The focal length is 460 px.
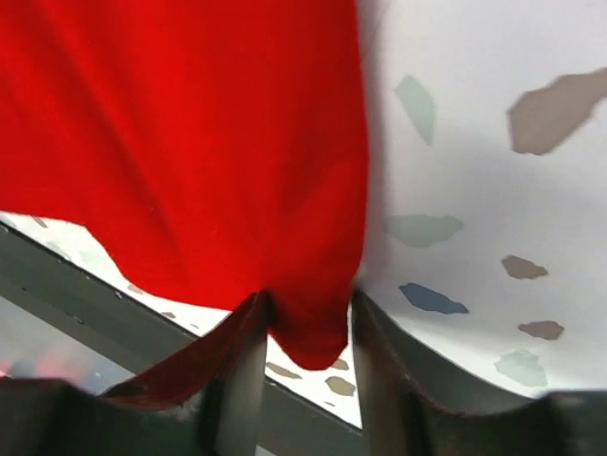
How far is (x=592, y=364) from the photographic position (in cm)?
12.3

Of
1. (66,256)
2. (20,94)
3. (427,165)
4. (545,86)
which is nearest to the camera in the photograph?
(545,86)

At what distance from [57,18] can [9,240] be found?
17.3 centimetres

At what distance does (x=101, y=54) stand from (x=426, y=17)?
0.08 metres

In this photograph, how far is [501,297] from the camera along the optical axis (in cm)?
12.0

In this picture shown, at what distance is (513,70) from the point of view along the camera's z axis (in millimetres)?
79

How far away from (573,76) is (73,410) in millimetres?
84

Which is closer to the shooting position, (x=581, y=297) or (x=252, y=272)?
(x=581, y=297)

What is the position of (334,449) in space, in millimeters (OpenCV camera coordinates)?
(18, 129, 263)

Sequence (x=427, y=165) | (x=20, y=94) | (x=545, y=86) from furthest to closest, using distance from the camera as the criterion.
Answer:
1. (x=20, y=94)
2. (x=427, y=165)
3. (x=545, y=86)

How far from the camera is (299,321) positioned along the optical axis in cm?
14.9

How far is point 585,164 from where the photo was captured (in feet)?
0.28

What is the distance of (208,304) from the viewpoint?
0.18 meters

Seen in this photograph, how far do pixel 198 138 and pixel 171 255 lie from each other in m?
0.06

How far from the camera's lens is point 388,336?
102mm

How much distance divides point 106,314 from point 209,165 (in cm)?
17.0

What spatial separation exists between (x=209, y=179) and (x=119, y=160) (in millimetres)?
34

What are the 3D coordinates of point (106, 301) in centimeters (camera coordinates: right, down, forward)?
(-10.5, 3.9, 24.6)

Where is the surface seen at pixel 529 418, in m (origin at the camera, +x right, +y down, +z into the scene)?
(0.017, 0.014, 0.033)

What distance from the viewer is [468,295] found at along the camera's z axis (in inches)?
4.93

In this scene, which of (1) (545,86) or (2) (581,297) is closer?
(1) (545,86)

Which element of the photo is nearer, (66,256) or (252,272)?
(252,272)

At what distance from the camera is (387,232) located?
12.1 centimetres
